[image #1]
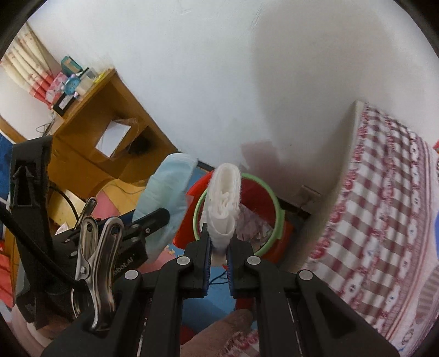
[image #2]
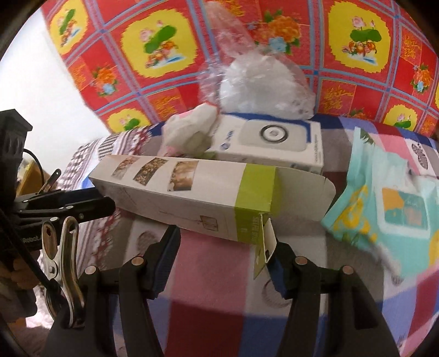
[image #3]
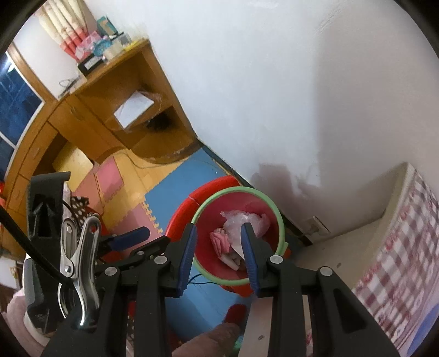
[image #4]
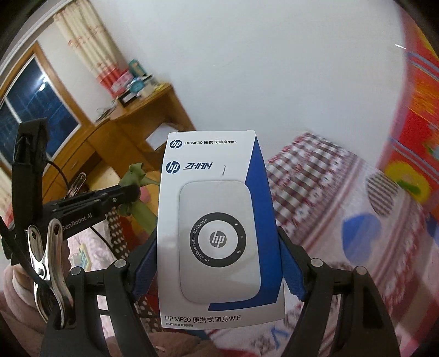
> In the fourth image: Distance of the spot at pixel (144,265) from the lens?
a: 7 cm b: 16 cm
a
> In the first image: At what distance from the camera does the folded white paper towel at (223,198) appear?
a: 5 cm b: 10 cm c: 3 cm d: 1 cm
b
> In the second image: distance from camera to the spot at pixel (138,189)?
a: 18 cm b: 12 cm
b
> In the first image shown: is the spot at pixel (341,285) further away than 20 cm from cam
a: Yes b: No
b
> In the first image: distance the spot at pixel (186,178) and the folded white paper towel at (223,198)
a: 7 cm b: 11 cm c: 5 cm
a
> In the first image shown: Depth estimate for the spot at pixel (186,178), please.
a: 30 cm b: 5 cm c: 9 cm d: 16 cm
d
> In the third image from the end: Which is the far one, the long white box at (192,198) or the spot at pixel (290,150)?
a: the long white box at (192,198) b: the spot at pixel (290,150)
b
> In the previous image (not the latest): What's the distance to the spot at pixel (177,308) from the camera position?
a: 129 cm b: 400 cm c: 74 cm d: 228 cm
c
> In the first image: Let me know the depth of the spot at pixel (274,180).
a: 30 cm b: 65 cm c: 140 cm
b
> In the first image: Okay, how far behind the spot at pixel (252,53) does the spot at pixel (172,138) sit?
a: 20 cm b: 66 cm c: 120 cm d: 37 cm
b
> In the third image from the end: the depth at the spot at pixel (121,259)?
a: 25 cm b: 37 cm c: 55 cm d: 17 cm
d
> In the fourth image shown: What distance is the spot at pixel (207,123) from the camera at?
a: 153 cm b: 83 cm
b
